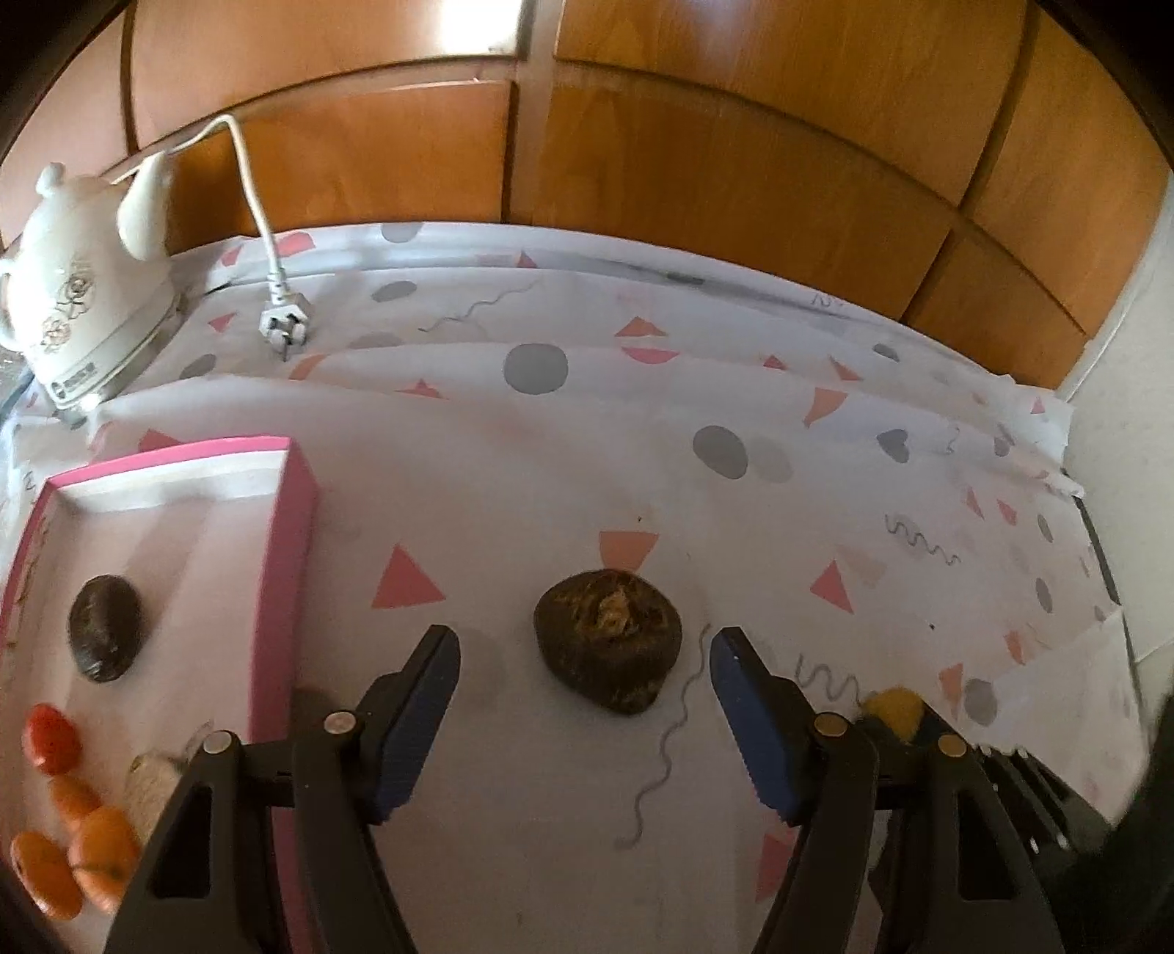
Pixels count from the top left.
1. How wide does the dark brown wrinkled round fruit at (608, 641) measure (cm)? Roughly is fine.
To grasp the dark brown wrinkled round fruit at (608, 641), the gripper must open about 5 cm.
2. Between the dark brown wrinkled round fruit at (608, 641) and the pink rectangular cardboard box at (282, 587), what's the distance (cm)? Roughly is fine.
The distance from the dark brown wrinkled round fruit at (608, 641) to the pink rectangular cardboard box at (282, 587) is 11 cm.
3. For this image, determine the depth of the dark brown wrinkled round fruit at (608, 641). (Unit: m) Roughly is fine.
In camera coordinates, the dark brown wrinkled round fruit at (608, 641) has a depth of 0.13 m.
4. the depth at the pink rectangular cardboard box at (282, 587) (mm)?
The camera is separated from the pink rectangular cardboard box at (282, 587) by 121 mm.
